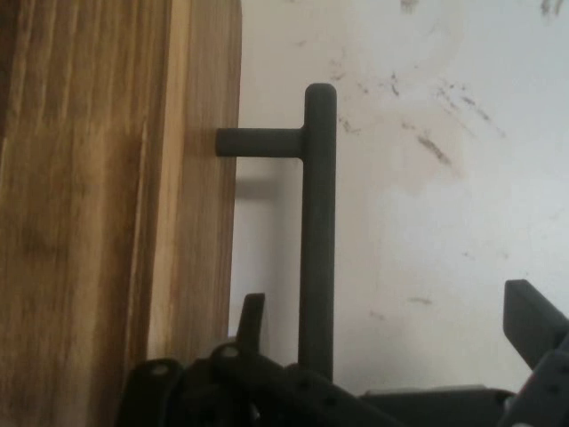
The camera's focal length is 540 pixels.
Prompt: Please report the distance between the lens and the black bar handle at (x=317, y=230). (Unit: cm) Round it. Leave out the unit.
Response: 23

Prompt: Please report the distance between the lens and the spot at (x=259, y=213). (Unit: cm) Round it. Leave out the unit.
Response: 31

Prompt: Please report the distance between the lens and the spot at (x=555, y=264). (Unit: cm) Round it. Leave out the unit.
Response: 29

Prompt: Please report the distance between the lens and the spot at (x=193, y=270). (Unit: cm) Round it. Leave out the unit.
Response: 21

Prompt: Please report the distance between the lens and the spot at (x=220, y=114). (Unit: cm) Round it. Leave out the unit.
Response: 26

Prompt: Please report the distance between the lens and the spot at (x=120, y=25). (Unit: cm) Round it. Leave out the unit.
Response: 19

